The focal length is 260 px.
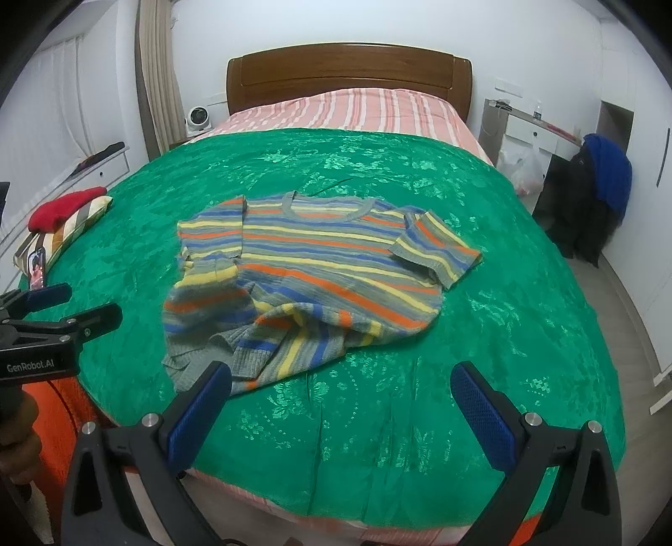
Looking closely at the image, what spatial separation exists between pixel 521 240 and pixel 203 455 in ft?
1.979

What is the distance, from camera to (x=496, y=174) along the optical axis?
770 mm

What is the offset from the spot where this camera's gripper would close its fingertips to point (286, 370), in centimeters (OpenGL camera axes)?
(-5.0, -4.3, -11.0)

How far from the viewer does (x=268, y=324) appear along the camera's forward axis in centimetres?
24.3

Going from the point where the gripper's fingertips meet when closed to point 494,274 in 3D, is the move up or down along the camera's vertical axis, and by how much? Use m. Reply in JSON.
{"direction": "up", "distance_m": 0.056}

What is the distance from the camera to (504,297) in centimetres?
32.1

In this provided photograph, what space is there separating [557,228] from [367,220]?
1801mm

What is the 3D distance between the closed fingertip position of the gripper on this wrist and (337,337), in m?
0.129

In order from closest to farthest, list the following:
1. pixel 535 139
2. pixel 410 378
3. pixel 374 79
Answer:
pixel 410 378 < pixel 535 139 < pixel 374 79

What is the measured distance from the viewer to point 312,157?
28.56 inches

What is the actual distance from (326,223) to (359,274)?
0.470 ft

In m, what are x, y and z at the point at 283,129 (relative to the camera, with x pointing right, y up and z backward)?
(-0.259, 0.756, -1.075)

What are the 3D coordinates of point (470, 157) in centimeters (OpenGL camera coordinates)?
(52.9, 51.9, -85.7)

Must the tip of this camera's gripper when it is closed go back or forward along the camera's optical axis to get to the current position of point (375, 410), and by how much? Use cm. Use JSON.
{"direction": "forward", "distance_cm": 9.3}

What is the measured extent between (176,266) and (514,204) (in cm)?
80.8

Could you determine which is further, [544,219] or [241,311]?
[544,219]

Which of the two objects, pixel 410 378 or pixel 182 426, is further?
pixel 410 378

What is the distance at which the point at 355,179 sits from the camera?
23.36 inches

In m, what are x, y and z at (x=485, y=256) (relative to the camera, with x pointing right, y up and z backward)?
(0.245, 0.051, -0.385)

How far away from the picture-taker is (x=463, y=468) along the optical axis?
17.4 cm

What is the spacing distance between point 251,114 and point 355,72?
0.802 meters

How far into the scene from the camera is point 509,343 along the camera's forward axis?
10.44 inches

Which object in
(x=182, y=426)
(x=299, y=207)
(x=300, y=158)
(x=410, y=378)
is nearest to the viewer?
(x=182, y=426)

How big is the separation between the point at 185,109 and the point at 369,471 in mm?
2806

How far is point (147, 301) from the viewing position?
315mm

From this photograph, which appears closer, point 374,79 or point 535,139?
point 535,139

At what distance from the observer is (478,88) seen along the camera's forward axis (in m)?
1.329
